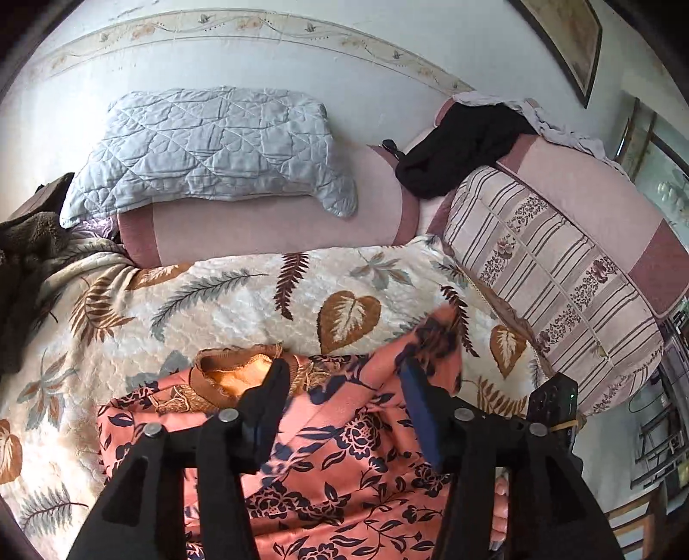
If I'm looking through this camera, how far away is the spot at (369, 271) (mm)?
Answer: 618
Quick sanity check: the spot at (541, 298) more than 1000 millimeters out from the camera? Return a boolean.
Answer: false
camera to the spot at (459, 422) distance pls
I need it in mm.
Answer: 78
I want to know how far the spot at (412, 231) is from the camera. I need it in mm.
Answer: 778
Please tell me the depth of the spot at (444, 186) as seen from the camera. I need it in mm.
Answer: 703
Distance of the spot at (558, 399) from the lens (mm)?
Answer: 196
